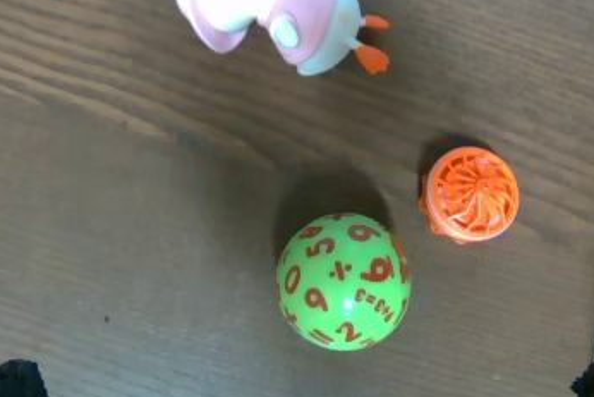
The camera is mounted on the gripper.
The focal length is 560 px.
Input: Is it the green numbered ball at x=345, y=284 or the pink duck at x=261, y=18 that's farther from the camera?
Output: I'd go with the pink duck.
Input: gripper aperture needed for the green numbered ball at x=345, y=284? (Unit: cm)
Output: About 6.0 centimetres across.
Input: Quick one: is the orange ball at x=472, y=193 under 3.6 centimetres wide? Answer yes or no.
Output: no
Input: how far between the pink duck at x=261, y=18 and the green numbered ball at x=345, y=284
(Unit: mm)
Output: About 150 millimetres.
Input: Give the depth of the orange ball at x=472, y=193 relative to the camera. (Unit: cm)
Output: Its depth is about 30.0 centimetres.
